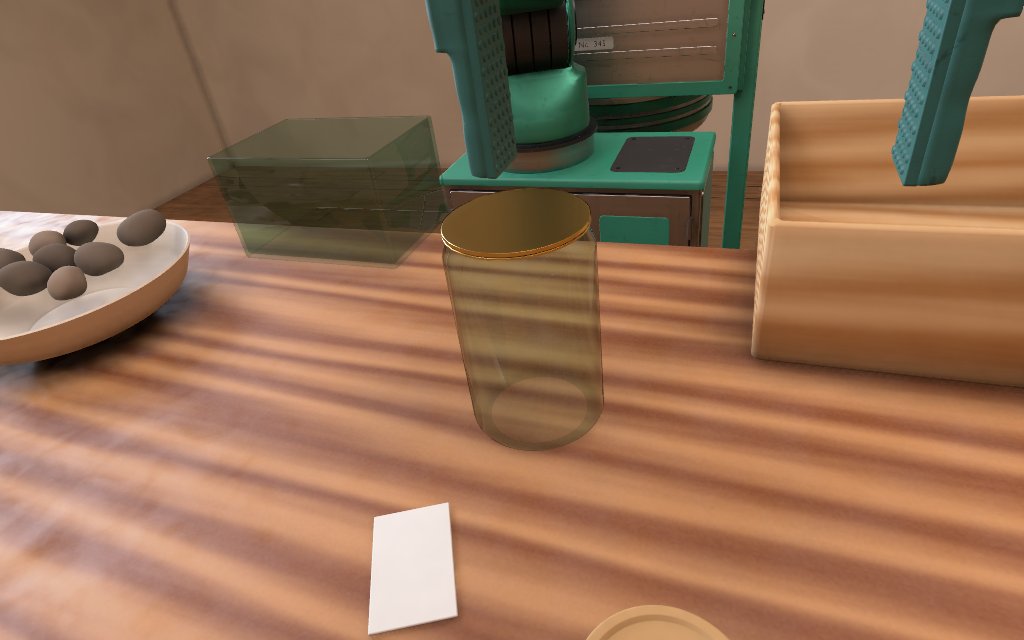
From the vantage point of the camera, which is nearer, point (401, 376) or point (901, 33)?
point (401, 376)

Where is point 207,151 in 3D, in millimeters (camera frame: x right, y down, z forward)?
(-1830, -1013, 3624)

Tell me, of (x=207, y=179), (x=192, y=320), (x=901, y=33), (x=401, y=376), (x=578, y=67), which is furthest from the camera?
(x=207, y=179)

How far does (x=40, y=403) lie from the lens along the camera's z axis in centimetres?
55.2

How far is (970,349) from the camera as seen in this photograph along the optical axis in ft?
1.37

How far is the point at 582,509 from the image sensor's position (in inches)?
15.09

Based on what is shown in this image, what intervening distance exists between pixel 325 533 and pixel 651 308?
1.108 feet

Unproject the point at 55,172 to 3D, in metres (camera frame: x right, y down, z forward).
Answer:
(-2.152, -0.695, 2.841)

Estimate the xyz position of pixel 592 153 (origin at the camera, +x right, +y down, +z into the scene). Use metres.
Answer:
(0.125, -0.259, 0.937)

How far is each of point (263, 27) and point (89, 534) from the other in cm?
342.7

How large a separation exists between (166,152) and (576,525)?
3741 mm

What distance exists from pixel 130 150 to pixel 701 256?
3468 mm

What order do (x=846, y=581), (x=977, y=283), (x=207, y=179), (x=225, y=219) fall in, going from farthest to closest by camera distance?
(x=207, y=179) > (x=225, y=219) > (x=977, y=283) > (x=846, y=581)

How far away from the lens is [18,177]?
2.70 m

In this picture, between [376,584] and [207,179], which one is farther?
[207,179]

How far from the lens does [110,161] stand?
3081 millimetres

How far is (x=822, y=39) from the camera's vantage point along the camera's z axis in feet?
7.86

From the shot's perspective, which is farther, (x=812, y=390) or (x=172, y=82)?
(x=172, y=82)

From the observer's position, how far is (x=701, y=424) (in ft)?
1.42

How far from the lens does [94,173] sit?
301.1 cm

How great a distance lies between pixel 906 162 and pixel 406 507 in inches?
13.33

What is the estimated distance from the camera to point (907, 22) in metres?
2.27

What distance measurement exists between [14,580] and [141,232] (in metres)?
0.39
